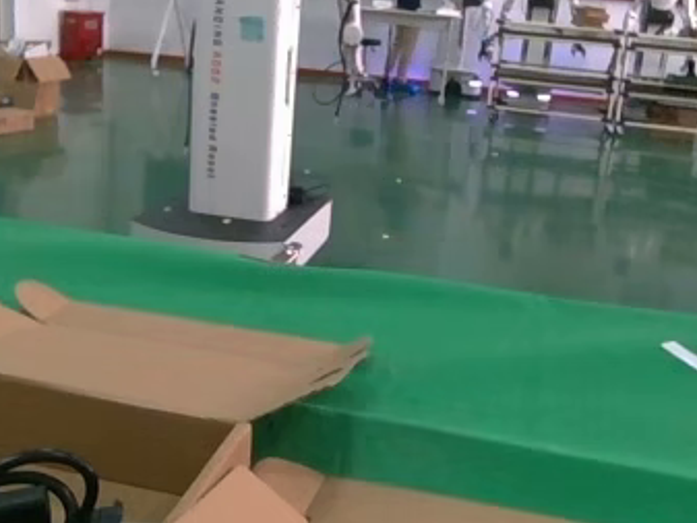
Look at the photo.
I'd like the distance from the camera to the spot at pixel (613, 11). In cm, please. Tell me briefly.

The spot at pixel (613, 11) has a depth from the camera of 601.8 cm.

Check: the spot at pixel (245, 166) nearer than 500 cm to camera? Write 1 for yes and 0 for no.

1

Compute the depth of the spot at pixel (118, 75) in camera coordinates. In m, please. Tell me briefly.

The z-distance from the camera to the spot at pixel (118, 75) is 6.463 m.

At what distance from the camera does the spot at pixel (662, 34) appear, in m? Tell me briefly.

The spot at pixel (662, 34) is at a depth of 5.554 m.

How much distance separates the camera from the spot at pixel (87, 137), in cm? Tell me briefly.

Along the camera's viewing axis, the spot at pixel (87, 137) is 464.7 cm out.

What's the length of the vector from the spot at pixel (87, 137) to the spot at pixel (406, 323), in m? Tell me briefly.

Between the spot at pixel (87, 137) and the spot at pixel (406, 323), the distance is 4.303 m.

